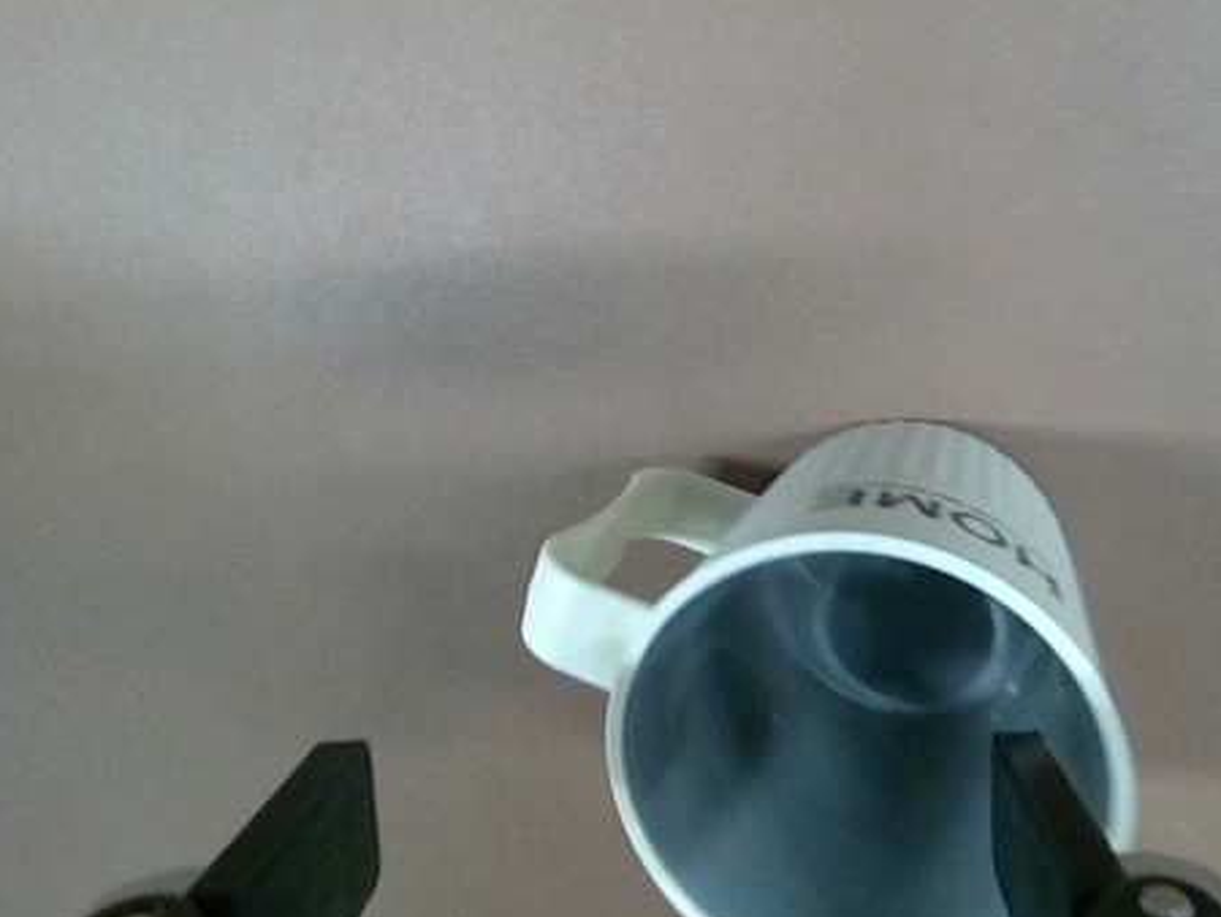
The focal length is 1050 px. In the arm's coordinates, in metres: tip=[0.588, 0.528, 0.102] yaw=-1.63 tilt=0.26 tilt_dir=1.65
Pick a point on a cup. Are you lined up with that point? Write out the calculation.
Cup: pixel (875, 617)
Spot straight below the gripper: (796, 580)
Gap right in the picture ≈ 0.018 m
Gap up in the picture ≈ -0.010 m
Picture right, in the arm's axes = (cos(yaw), sin(yaw)) = (cos(-1.63), sin(-1.63)) = (-0.059, -0.998)
Picture up, in the arm's axes = (-sin(yaw), cos(yaw)) = (0.998, -0.059)
Move = gap right * picture right + gap up * picture up = 0.018 * (-0.059, -0.998) + (-0.010) * (0.998, -0.059) = (-0.011, -0.017) m
Target = tip + move = (0.588, 0.528) + (-0.011, -0.017) = (0.577, 0.511) m
Length of the move = sqrt((-0.011)^2 + (-0.017)^2) = 0.02025 m
Lined up (within 0.02 m)? 0.02025 >= 0.02, so no
